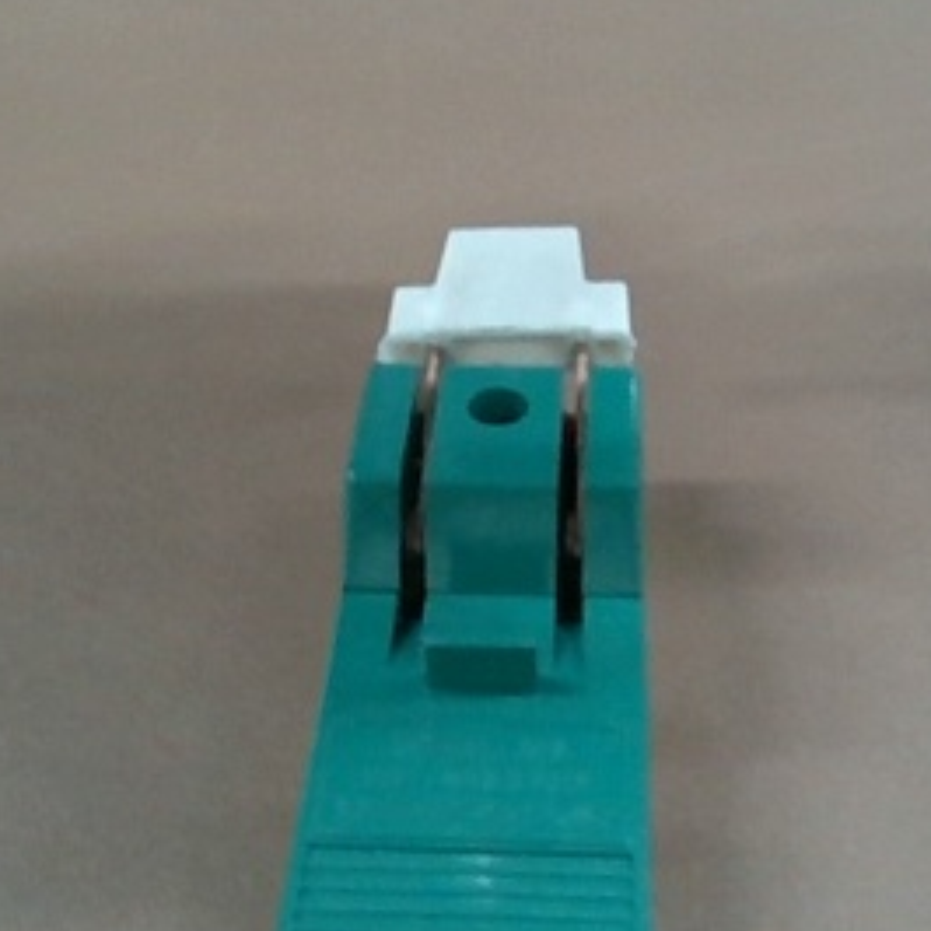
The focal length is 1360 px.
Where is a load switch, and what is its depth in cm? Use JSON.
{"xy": [470, 841], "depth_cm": 16.1}
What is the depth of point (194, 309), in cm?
30.0
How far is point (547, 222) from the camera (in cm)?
32.6
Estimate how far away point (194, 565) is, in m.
0.240
